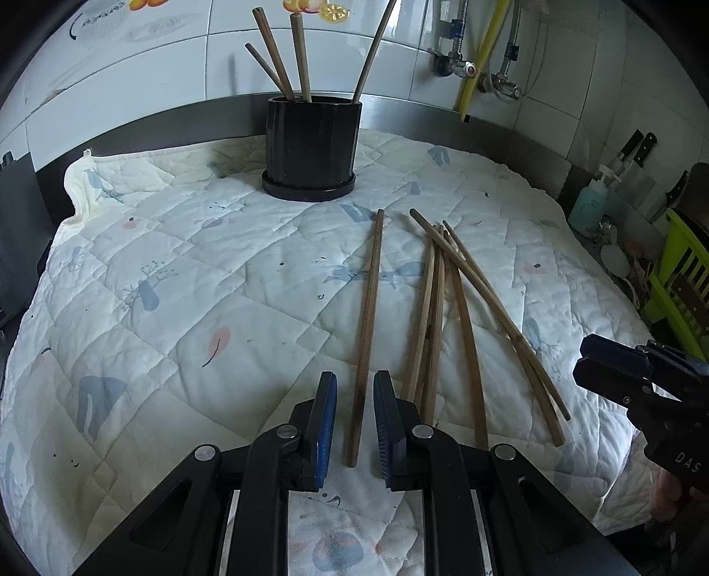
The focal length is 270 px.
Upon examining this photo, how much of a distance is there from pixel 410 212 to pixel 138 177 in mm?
362

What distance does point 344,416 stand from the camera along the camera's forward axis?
131 millimetres

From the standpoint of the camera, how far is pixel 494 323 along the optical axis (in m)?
0.186

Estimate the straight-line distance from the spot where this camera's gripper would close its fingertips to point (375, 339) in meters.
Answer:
0.040

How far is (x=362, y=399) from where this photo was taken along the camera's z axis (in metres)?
0.138

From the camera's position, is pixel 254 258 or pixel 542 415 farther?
pixel 254 258

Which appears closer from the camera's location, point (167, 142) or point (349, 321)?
point (349, 321)

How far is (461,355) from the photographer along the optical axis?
0.164 metres

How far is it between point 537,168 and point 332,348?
2.071 feet

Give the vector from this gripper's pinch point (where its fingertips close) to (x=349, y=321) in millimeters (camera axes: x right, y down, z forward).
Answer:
(-3, -26, 42)

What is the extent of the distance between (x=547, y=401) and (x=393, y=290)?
0.136 m

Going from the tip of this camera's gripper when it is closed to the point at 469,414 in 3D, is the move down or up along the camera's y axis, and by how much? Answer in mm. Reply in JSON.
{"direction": "down", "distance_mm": 25}

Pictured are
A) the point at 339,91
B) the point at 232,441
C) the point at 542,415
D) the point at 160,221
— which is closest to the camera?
the point at 232,441

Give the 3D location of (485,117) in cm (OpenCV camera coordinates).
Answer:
(28.7, -42.0, 44.3)

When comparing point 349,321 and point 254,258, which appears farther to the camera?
point 254,258

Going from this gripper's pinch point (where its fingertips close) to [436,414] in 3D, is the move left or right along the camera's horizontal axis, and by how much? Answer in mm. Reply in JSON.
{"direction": "right", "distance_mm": 45}

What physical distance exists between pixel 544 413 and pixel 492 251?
0.179m

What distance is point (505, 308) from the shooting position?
7.89 inches

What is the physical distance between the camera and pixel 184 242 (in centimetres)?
20.8

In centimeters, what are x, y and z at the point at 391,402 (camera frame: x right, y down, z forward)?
(1.4, 3.5, 9.7)

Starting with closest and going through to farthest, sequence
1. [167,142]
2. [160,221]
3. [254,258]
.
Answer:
[254,258] < [160,221] < [167,142]

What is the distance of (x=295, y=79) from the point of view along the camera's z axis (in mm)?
287

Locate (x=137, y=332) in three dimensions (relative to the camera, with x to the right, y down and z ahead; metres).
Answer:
(-0.148, 0.017, 0.141)

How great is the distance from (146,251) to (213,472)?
230 mm

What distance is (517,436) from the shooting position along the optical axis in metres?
0.128

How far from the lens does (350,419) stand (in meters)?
0.130

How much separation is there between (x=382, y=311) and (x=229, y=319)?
0.331 ft
